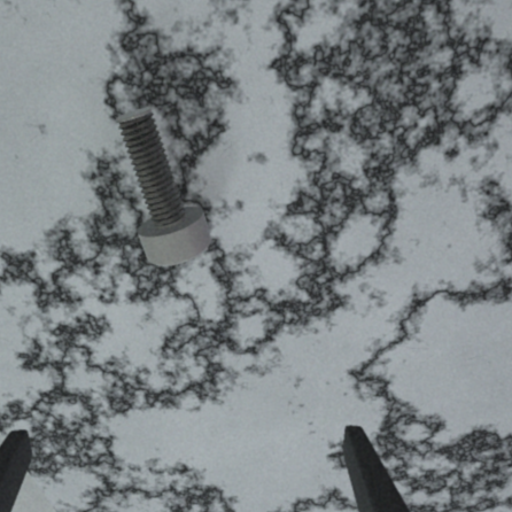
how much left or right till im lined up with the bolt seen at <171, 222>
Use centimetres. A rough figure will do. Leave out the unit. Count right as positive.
-1

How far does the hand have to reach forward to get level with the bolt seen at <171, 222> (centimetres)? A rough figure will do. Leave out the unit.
11

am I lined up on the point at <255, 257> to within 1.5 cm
no

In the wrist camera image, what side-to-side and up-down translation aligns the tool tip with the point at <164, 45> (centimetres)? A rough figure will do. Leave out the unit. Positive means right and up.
[-1, 9]

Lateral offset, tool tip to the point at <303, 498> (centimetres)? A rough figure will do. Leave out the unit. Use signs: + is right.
6

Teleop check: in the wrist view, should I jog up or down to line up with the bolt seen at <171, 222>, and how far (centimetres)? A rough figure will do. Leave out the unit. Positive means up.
2

